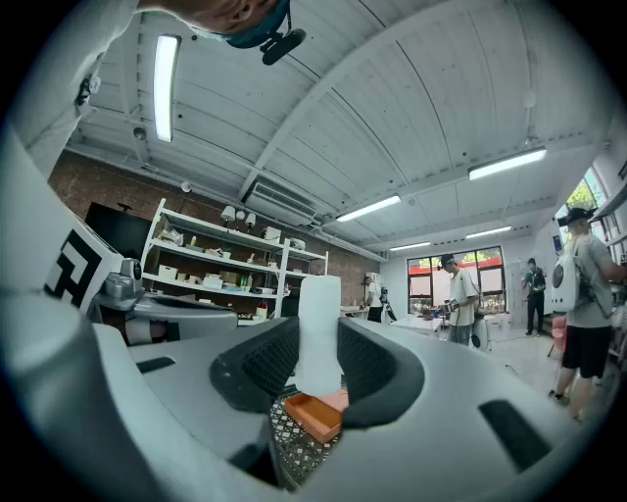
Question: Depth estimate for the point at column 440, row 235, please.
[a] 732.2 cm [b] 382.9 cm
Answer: [b]

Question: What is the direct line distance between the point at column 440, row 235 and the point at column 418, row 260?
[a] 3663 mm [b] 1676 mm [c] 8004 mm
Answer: [b]

